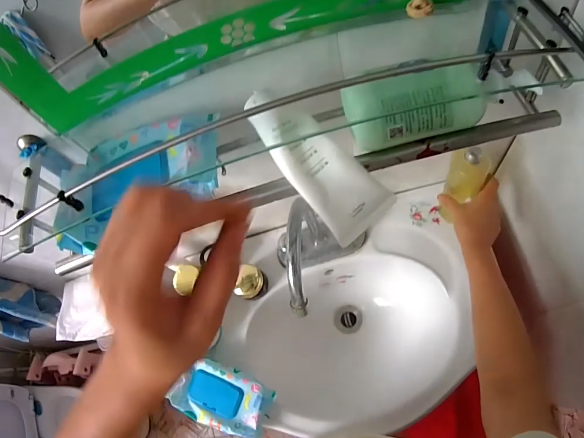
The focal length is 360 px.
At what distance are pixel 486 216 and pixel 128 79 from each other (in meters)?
0.49

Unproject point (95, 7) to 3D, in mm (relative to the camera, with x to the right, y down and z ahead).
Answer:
(-319, -343, 446)

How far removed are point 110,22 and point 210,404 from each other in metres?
0.64

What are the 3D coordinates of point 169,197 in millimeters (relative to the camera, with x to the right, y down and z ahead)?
(-55, -10, 158)

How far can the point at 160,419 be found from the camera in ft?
4.49

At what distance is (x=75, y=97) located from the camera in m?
0.29

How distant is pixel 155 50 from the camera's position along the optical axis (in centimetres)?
27.0

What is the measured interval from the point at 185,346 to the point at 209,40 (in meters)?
0.24

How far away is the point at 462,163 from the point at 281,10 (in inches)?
14.10

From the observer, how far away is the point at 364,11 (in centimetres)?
28.5

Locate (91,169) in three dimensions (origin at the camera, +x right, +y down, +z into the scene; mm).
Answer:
(-222, -58, 355)

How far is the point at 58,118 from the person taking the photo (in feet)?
1.00

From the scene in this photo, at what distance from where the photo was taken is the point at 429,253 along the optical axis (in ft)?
2.06

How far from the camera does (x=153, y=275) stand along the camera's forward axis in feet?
0.47

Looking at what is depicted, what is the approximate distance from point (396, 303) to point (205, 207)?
0.56 meters

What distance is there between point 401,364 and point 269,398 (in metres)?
0.24

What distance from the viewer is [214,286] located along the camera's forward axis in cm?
16.9

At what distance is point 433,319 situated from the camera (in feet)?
1.96
